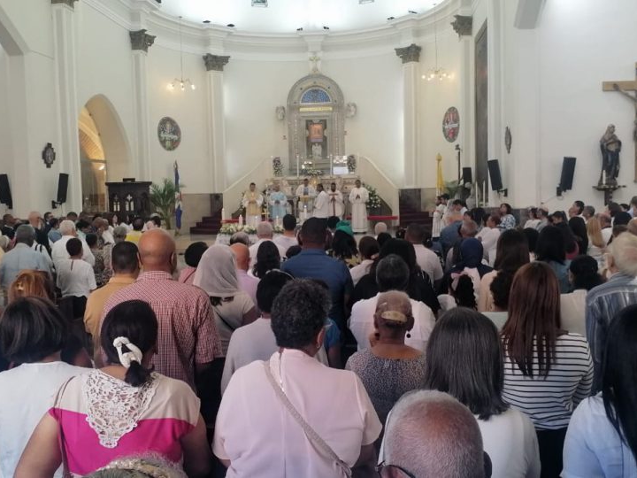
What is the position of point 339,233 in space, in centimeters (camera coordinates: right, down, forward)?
(22, -6, 658)

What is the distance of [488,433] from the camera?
7.07 feet

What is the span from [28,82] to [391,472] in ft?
49.7

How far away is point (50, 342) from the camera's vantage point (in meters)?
2.58

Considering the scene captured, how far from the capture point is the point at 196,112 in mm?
22955

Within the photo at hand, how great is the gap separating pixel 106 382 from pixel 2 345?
756mm

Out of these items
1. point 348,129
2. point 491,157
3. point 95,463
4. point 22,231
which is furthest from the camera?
point 348,129

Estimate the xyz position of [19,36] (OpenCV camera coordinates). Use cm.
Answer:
(-666, -450, 1381)

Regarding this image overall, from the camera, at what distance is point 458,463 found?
4.42 feet

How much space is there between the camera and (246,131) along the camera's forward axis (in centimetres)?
2427

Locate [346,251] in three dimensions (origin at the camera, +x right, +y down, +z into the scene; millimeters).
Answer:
(298, 137, 6619)

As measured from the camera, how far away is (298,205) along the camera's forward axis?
20161 mm

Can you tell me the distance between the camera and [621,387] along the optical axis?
6.08 feet

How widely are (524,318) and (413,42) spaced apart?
69.4ft

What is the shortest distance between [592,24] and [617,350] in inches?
553

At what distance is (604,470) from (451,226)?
6850 millimetres

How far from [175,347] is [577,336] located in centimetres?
194

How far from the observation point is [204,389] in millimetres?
3470

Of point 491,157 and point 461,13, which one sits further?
point 461,13

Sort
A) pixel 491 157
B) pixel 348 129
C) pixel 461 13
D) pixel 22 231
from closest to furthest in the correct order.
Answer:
pixel 22 231, pixel 491 157, pixel 461 13, pixel 348 129

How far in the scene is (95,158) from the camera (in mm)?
21822

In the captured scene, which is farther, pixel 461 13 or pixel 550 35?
pixel 461 13

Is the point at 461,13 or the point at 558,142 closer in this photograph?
the point at 558,142
